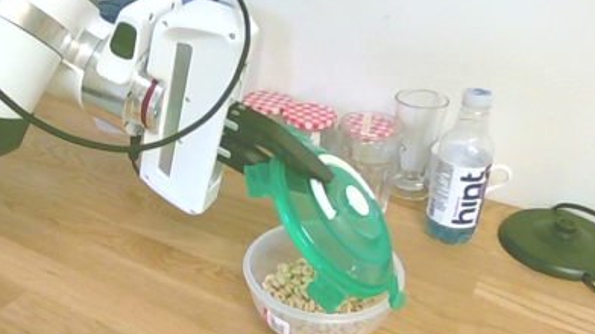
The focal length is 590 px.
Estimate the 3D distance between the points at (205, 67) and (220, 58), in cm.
1.8
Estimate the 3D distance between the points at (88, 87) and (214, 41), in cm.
12.7
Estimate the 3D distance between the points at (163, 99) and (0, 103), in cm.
13.3
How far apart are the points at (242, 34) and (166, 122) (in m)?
0.114
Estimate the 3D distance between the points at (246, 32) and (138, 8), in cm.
8.7
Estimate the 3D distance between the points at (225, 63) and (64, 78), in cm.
15.5
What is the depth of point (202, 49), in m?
0.458
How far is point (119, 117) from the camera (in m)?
0.508
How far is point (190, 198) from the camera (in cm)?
55.5
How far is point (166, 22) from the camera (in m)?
0.453
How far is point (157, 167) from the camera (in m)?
0.559
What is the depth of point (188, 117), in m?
0.503
